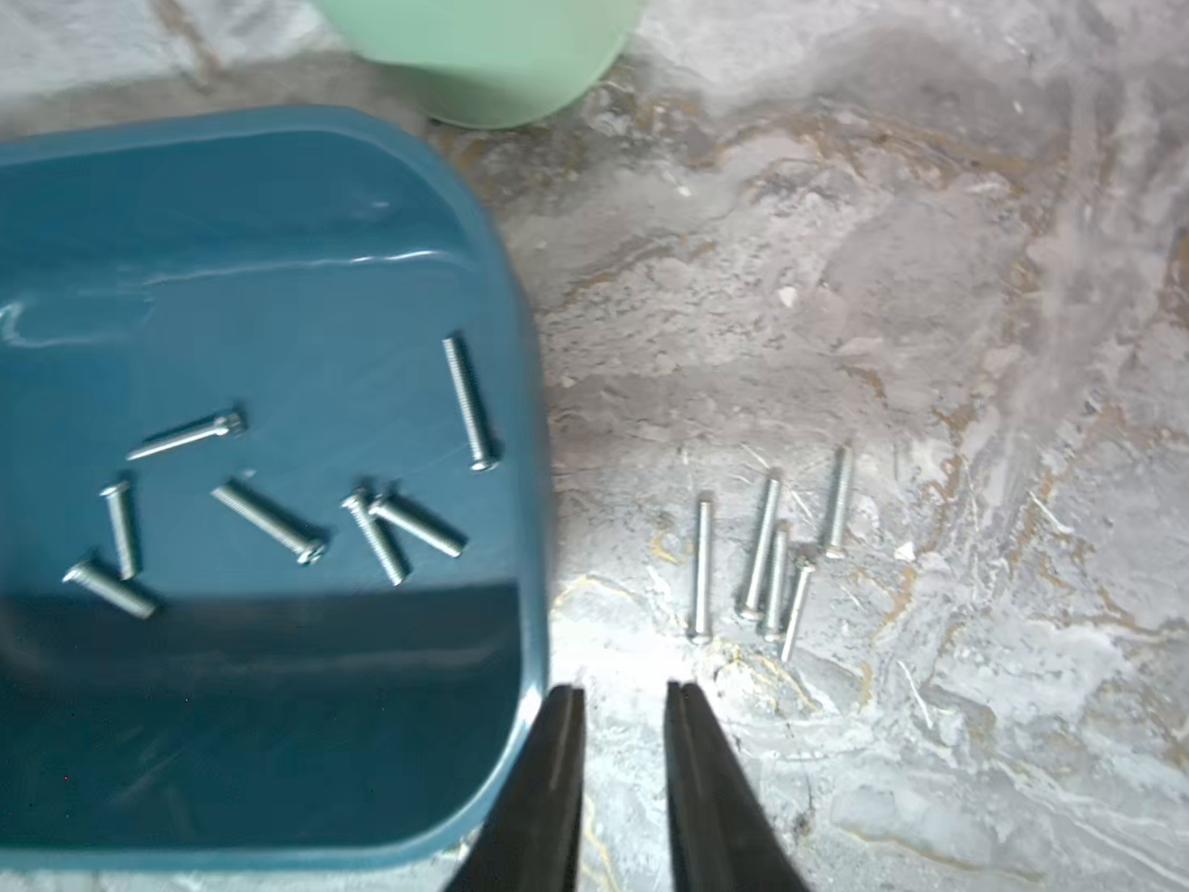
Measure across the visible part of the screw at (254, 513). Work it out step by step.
Actual size: about 4.5 cm
Endpoints: (215, 487), (319, 557)
Apparent size = sqrt((319 - 215)^2 + (557 - 487)^2) = 125 px
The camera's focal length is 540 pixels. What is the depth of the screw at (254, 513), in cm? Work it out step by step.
Depth = focal length * actual size / apparent size = 540 * 4.5 / 125 = 19.4 cm
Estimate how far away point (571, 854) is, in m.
0.066
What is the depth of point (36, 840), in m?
0.149
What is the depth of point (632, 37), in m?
0.179
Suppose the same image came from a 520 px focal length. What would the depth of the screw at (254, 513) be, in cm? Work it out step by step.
Depth = focal length * actual size / apparent size = 520 * 4.5 / 125 = 18.7 cm
